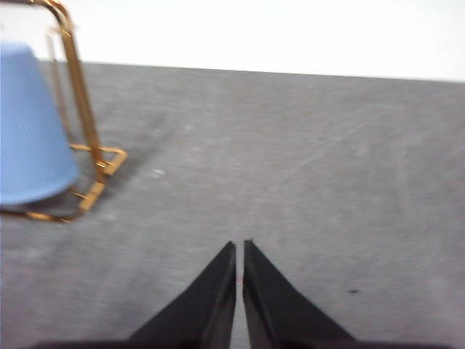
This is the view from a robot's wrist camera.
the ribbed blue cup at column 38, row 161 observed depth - 25 centimeters
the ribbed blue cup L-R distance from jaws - 15 centimeters left
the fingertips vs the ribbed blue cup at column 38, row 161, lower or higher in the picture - lower
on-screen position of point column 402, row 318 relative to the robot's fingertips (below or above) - below
